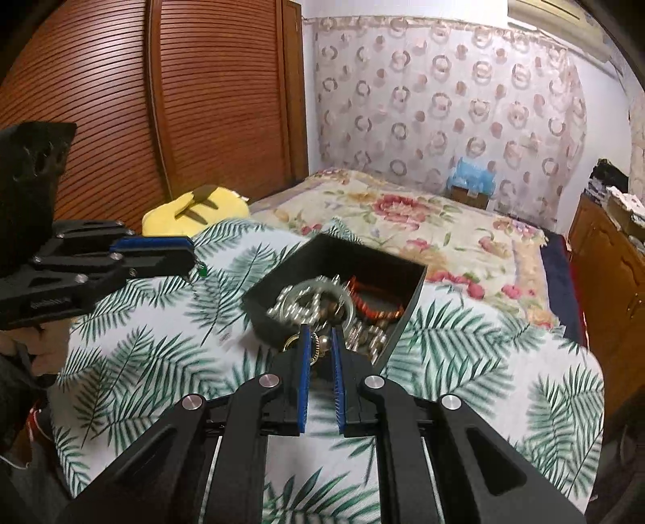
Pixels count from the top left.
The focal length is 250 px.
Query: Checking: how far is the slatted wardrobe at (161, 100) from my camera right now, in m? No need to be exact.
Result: 0.58m
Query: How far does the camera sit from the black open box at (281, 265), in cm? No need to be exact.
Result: 24cm
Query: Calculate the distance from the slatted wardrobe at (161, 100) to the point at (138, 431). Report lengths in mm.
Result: 953mm
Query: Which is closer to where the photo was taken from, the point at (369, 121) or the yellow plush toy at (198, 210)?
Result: the yellow plush toy at (198, 210)
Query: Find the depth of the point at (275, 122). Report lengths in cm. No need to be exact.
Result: 111cm
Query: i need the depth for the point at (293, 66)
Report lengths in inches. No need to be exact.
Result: 59in
